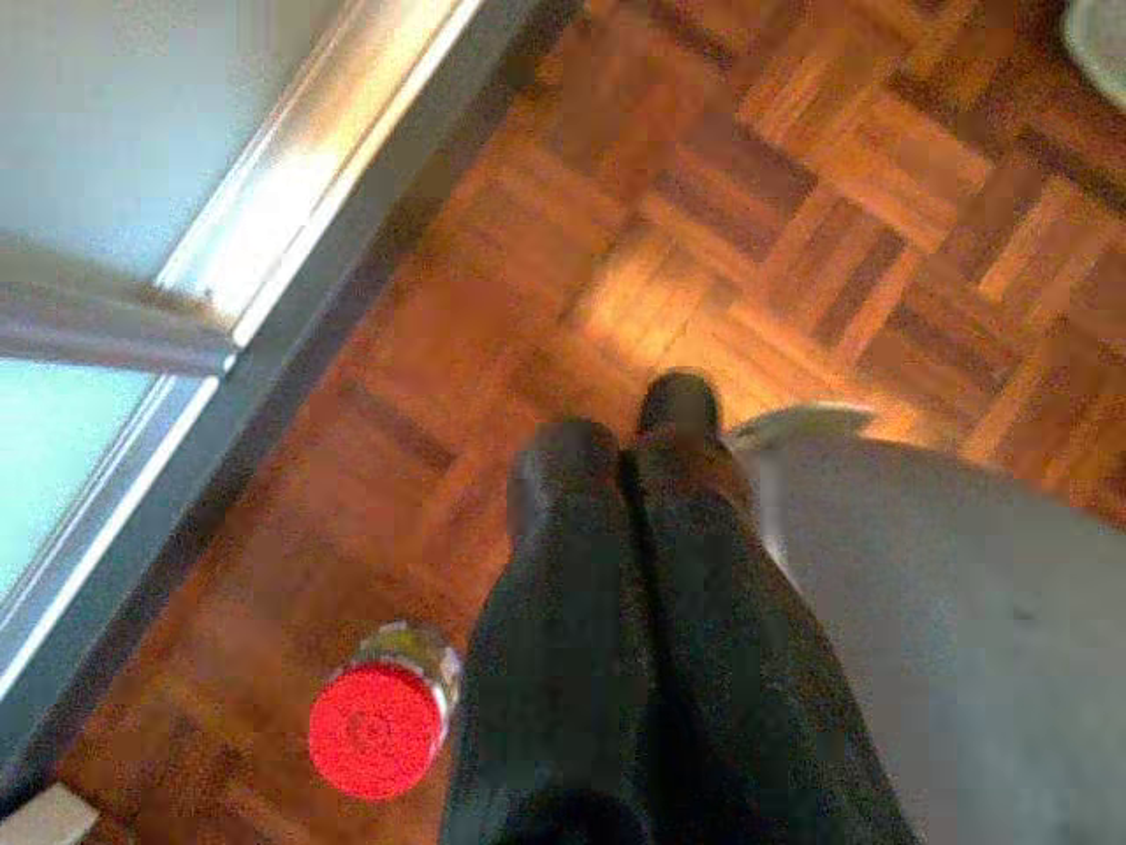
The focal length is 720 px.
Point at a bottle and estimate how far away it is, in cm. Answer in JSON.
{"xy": [375, 720], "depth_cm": 48.8}
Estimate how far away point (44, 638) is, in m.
0.55
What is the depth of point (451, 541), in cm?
61.9
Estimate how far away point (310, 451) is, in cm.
62.1
